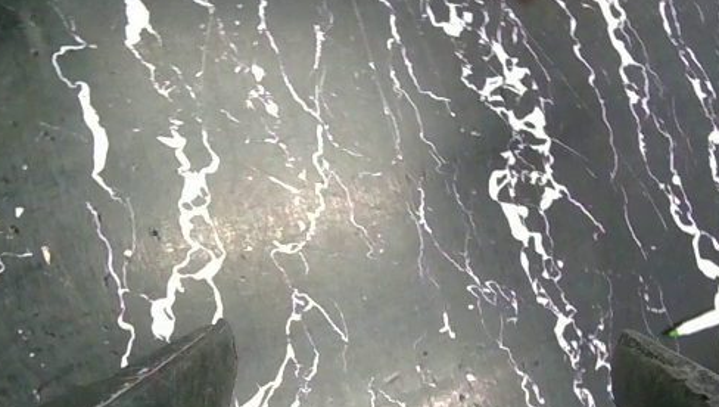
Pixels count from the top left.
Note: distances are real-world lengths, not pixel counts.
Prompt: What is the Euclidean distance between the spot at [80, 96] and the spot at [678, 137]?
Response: About 15.6 inches apart.

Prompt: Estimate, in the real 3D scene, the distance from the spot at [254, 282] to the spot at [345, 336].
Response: Straight line: 2.3 inches.

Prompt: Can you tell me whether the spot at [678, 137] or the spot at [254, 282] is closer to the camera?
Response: The spot at [254, 282] is nearer.

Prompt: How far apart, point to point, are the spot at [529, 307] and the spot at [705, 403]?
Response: It's about 12.4 inches.

